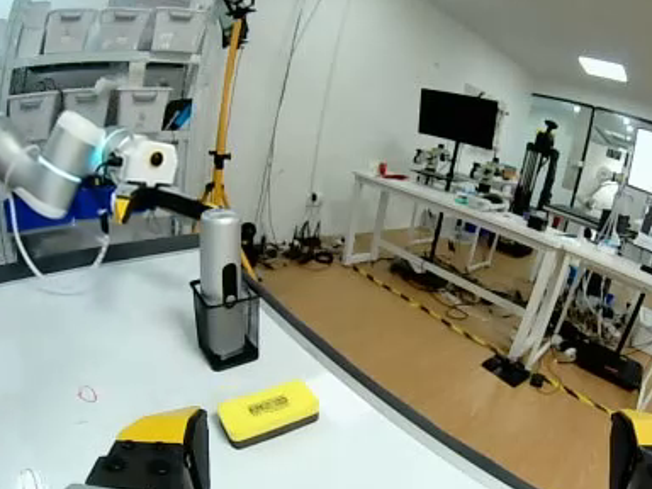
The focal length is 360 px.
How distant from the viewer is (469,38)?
3.64m

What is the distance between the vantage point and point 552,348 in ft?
6.11

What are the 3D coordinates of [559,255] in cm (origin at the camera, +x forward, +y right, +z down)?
(147.5, 112.5, 4.5)

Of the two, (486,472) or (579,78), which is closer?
(486,472)

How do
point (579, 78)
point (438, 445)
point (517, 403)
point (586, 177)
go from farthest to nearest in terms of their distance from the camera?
point (586, 177)
point (579, 78)
point (517, 403)
point (438, 445)

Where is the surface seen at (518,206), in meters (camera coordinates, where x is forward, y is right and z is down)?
(3.378, 2.013, -0.429)

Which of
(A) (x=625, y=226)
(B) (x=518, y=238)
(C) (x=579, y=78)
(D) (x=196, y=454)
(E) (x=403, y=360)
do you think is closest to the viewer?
(D) (x=196, y=454)

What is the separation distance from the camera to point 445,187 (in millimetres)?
2536

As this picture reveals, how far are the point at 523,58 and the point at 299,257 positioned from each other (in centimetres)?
419.0

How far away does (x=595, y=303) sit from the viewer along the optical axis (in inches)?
87.04

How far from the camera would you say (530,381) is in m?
1.57

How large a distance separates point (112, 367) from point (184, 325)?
0.14 m

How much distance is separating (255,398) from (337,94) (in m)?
2.96

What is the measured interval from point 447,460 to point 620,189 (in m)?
2.67

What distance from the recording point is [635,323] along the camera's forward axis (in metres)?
1.83

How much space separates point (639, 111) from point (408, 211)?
405.2 cm

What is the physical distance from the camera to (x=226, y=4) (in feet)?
5.01

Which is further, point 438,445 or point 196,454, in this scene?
point 438,445

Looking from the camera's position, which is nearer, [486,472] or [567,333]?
[486,472]

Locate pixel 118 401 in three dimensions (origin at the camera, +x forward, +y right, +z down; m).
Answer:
(0.349, -0.262, 0.177)

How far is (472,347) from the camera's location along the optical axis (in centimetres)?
189.9

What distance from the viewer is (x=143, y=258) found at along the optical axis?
0.72 m

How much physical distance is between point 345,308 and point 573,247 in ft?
4.56
